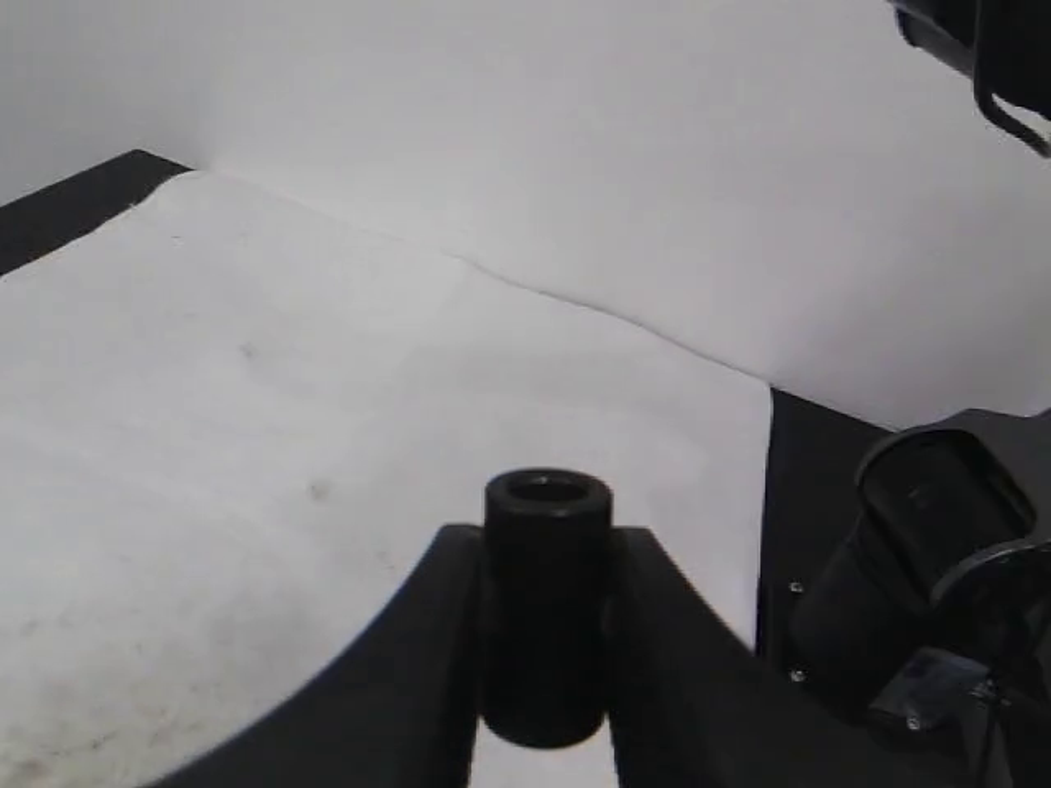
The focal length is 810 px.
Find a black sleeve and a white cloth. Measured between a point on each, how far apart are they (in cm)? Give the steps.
Black sleeve: pixel (544, 642), depth ≈ 10.3 cm
White cloth: pixel (327, 429), depth ≈ 55.3 cm
Difference across the image ≈ 13.9 cm
Depth difference = 55.3 − 10.3 = 45.0 cm
Total distance = √(difference across the image² + depth difference²) = √(13.9² + 45.0²) = 47.1 cm
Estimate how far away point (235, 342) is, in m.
0.598
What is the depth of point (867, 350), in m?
0.677
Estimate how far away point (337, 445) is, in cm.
54.3
